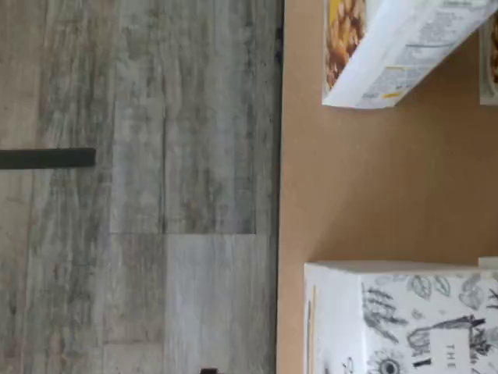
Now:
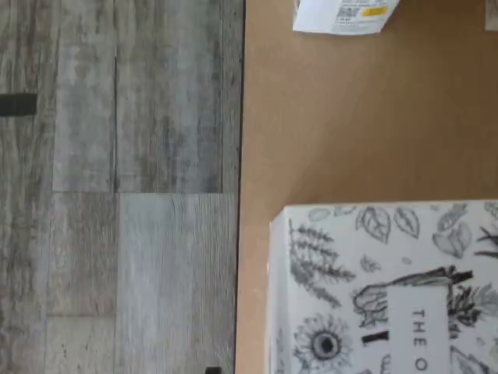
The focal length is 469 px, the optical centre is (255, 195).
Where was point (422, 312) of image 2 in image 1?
[453, 346]
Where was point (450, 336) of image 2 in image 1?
[471, 362]
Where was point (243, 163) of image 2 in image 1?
[281, 214]
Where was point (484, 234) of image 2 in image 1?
[492, 294]
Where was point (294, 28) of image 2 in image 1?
[323, 103]
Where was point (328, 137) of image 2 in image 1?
[351, 193]
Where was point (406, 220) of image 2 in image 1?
[441, 284]
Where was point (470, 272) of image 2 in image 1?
[483, 319]
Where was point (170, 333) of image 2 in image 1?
[211, 357]
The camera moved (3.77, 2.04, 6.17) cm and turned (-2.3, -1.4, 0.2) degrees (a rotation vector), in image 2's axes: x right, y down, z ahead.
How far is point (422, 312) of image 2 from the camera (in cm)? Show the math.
In image 1: (453, 346)
Lens distortion: small
With the camera's turn undone = (453, 346) rotated by (2.3, 1.4, -0.2) degrees = (465, 326)
Disparity in x = 465 - 422 = 43 px
Pixels from centre = 465 - 255 = 210 px
Depth = (focal length · move right - pixels from centre · move ahead) / disparity = (469 · 3.77 - 210 · 6.17) / 43 = (1768.13 - 1295.7) / 43 = 472.43 / 43 = 11.0 cm
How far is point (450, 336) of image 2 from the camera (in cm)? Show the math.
In image 1: (471, 362)
Lens distortion: small
With the camera's turn undone = (471, 362) rotated by (2.3, 1.4, -0.2) degrees = (483, 342)
Disparity in x = 483 - 450 = 33 px
Pixels from centre = 483 - 255 = 228 px
Depth = (focal length · move right - pixels from centre · move ahead) / disparity = (469 · 3.77 - 228 · 6.17) / 33 = (1768.13 - 1406.76) / 33 = 361.37 / 33 = 11.0 cm
